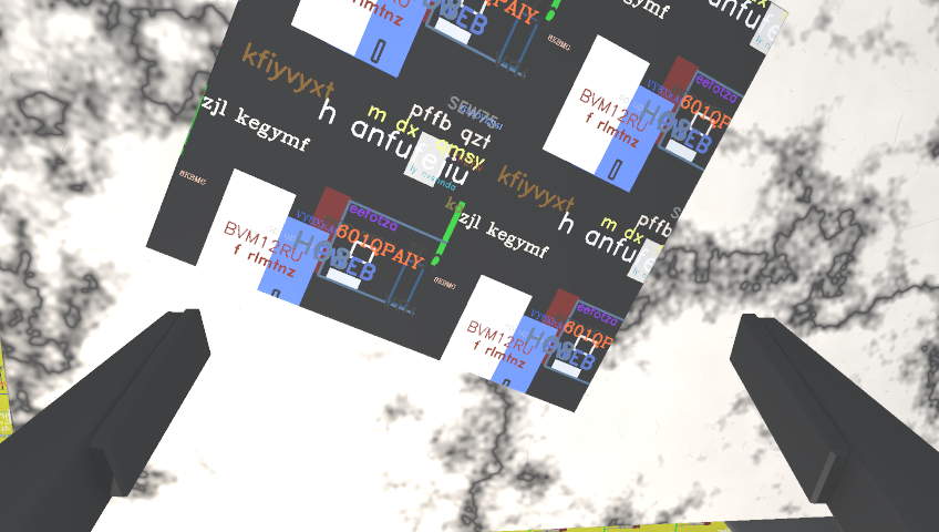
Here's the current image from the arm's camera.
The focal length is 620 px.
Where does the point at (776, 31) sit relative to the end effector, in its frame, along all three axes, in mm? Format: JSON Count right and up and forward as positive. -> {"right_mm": 115, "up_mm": 23, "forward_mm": 160}
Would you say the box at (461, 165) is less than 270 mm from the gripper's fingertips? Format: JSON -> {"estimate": true}
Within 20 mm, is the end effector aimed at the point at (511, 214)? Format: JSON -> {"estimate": false}
